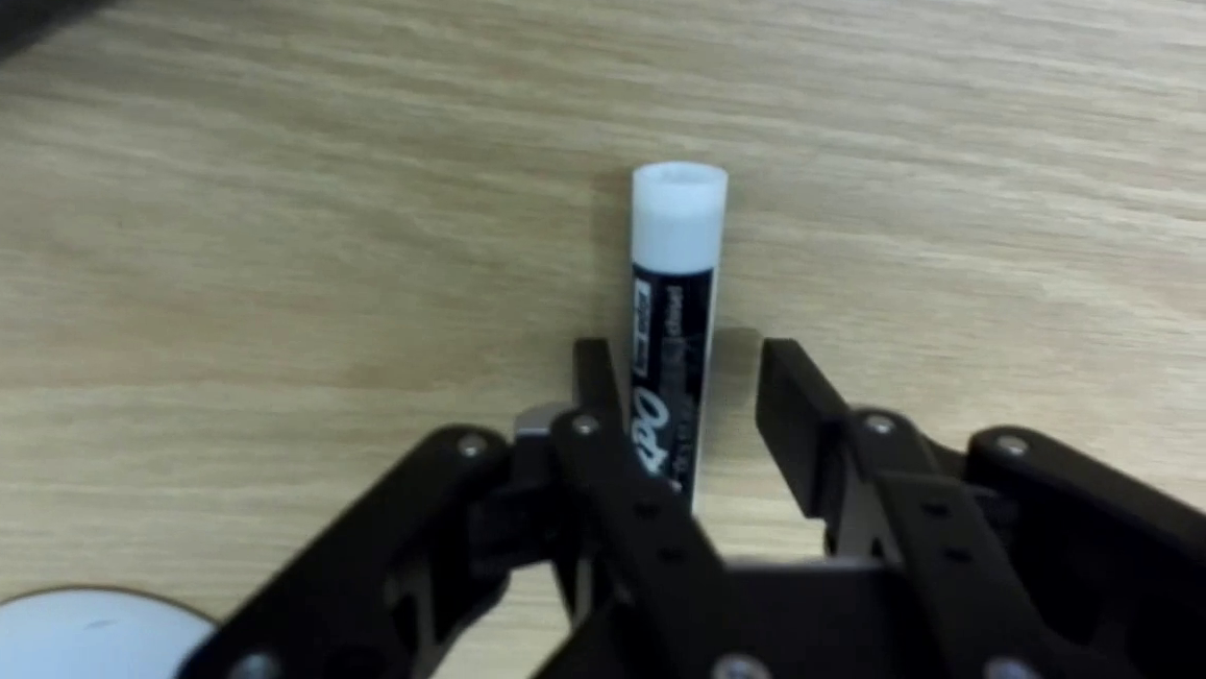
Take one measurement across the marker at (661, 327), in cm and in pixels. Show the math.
Actual size ≈ 1.7 cm
Opposite edges: (631, 325), (712, 332)
Apparent size = √((712 - 631)² + (332 - 325)²) = 81 px
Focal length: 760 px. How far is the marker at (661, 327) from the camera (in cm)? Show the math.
Depth = focal length · actual size / apparent size = 760 · 1.7 / 81 = 16.0 cm
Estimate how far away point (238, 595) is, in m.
0.196
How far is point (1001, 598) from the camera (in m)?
0.081
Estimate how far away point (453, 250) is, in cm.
16.1
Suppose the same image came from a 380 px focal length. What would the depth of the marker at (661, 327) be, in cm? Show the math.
Depth = focal length · actual size / apparent size = 380 · 1.7 / 81 = 8.0 cm
